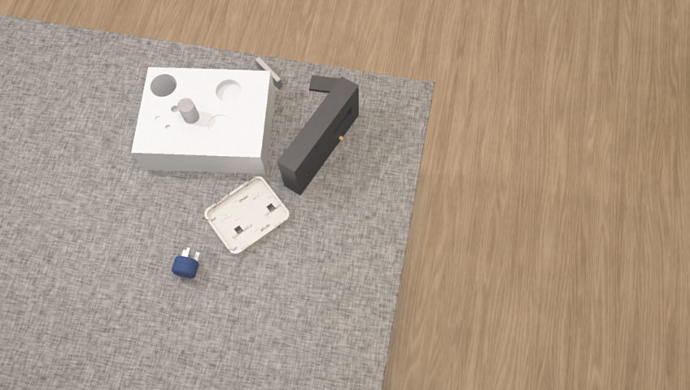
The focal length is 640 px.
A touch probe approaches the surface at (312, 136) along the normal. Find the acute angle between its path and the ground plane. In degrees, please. 90
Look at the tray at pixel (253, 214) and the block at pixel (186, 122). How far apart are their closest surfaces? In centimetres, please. 1.0
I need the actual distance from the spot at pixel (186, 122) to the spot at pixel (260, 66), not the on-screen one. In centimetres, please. 18.6
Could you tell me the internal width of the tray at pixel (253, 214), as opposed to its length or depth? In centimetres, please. 9.1
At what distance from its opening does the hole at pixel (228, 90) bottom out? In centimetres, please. 1.5
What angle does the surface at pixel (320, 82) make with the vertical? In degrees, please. 90
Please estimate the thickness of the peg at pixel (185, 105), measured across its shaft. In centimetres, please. 2.7
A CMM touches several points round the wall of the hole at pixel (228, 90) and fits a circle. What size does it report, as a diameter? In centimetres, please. 4.5
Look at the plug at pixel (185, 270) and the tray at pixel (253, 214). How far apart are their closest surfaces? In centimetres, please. 4.0
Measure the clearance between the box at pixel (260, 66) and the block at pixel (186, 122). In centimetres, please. 0.7
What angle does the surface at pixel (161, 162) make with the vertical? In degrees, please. 0
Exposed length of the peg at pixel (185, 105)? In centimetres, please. 4.0
